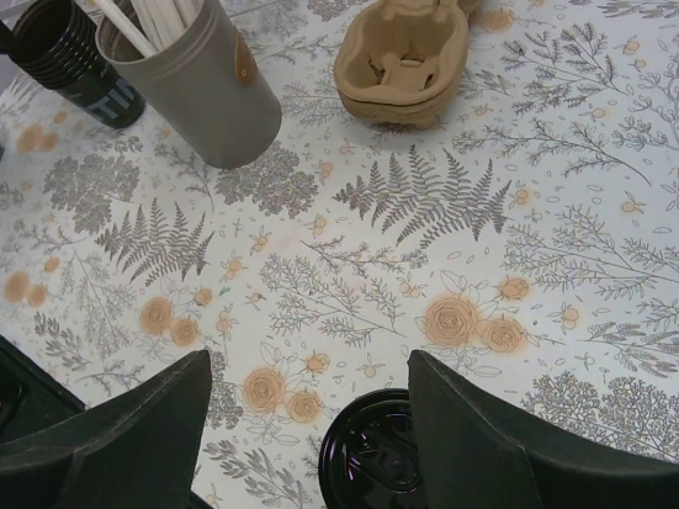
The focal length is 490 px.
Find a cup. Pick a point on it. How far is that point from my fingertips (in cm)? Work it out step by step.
Where the fingertips would meet: pixel (307, 363), depth: about 14.9 cm
Cup: pixel (203, 83), depth: about 41.3 cm
Ahead = object depth - fingertip depth = 41.3 - 14.9 = 26.4 cm
Right of the fingertips: about -9.1 cm
Down from the fingertips: about -20.6 cm
Total distance = sqrt(ahead^2 + right^2 + down^2) = sqrt(26.4^2 + (-9.1)^2 + (-20.6)^2) = 34.7 cm
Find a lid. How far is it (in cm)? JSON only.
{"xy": [370, 471], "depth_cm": 28.4}
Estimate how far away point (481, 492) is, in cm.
8.6
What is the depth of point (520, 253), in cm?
39.1
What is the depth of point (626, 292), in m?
0.36
